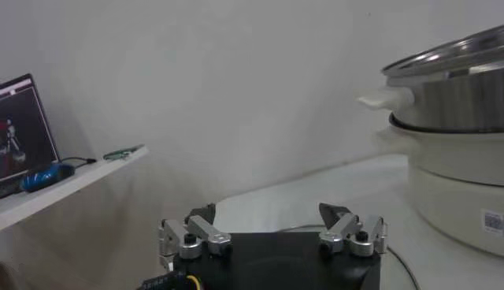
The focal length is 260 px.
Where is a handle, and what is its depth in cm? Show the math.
Location: (394, 98)
Edge pixels: (360, 97), (413, 100)
Span in the image = √((413 - 360)² + (100 - 97)²) = 53 px
Actual span ≈ 6.3 cm
Depth = focal length × actual span / span in the image = 260 × 6.3 / 53 = 30.9 cm
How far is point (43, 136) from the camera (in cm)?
63.6
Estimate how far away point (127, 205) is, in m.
0.770
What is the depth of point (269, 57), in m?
0.618
